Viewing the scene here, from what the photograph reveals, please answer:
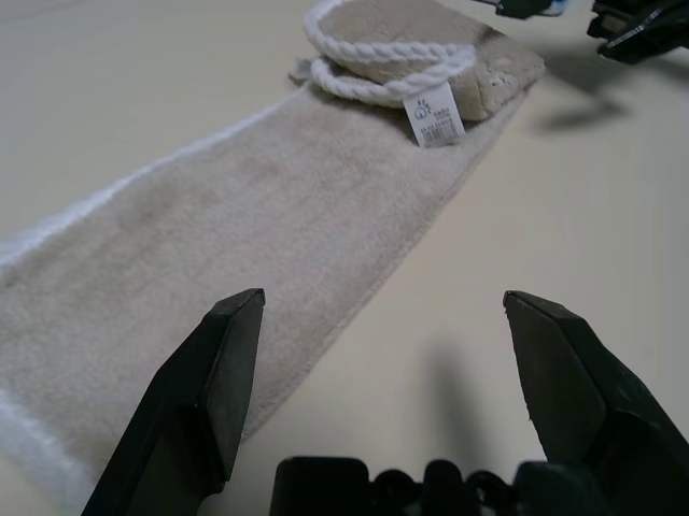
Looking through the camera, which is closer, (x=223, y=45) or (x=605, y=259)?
(x=605, y=259)

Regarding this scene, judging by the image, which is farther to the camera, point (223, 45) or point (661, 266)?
point (223, 45)

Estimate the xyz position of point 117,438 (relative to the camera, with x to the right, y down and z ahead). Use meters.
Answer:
(-0.074, 0.057, 0.139)

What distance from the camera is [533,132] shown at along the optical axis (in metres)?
0.281

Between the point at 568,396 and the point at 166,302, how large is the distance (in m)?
0.147

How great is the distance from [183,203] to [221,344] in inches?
5.51

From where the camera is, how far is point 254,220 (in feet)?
0.669

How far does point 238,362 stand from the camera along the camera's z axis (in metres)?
0.098

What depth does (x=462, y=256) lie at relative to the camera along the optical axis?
8.03 inches

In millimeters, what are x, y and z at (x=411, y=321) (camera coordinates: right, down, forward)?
(28, 24, 178)

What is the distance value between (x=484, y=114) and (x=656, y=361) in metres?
0.160

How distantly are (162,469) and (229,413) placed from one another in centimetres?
2.2

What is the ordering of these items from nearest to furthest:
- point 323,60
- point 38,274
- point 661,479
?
point 661,479 → point 38,274 → point 323,60

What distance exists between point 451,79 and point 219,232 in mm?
147

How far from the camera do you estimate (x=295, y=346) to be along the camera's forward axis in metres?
0.166

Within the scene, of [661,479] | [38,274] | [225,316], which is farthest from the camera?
[38,274]

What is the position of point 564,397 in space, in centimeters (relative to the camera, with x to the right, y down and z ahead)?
(4.6, 2.8, 8.8)

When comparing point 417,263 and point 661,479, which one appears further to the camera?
point 417,263

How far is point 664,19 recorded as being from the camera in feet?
0.778

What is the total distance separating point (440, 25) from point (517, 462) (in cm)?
27.1

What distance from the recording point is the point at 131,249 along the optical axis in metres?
0.189

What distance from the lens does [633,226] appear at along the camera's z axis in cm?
22.7

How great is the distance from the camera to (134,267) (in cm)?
18.3
